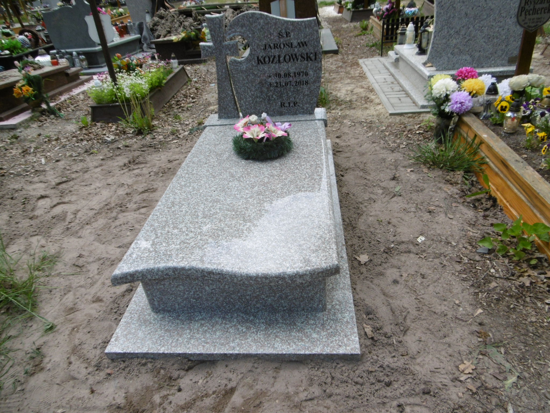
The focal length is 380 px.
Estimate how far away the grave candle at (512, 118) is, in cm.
249.4
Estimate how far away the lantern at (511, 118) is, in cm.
249.4
